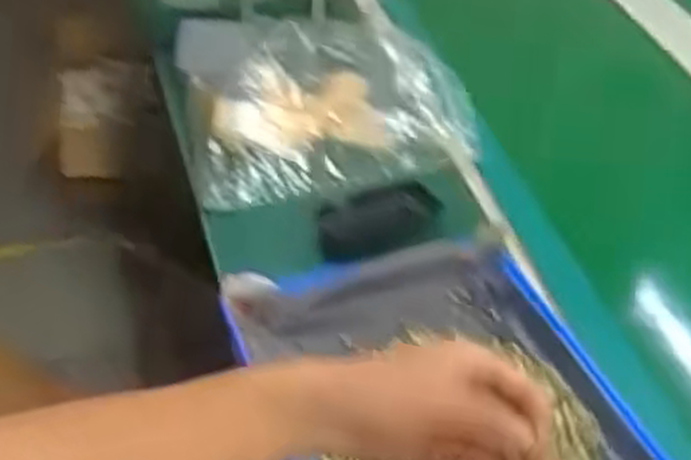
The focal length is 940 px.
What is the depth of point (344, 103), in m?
0.872
